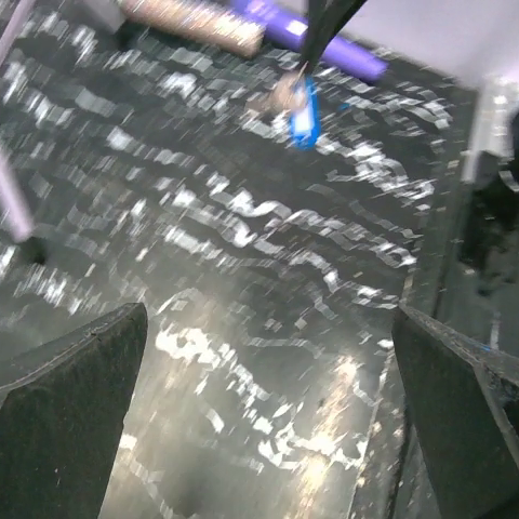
Relative to the gripper, the tiny blue-headed key at (305, 121) is on the right.
The forward distance from the fingertips along the gripper's pointing direction to the tiny blue-headed key at (305, 121) is 19.7 cm.
